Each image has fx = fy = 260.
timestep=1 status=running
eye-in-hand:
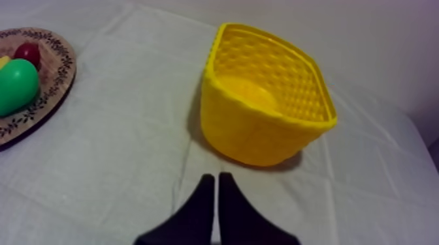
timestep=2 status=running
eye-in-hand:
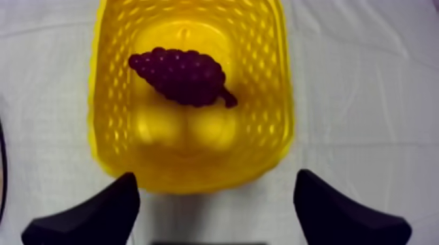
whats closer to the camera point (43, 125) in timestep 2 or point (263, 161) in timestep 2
point (263, 161) in timestep 2
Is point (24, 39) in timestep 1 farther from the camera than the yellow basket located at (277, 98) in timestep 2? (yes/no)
yes
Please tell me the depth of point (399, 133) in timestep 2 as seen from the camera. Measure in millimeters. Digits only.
369
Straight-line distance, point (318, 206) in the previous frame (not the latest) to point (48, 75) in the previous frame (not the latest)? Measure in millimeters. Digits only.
448
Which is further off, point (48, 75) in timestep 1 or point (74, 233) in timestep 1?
point (48, 75) in timestep 1
